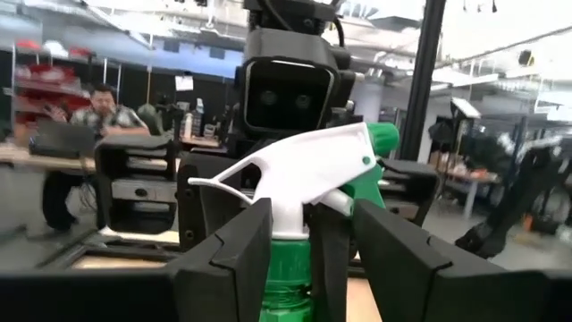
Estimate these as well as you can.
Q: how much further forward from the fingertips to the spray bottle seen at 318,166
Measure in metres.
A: Around 0.008 metres forward.
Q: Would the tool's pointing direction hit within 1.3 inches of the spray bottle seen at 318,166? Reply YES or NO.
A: YES
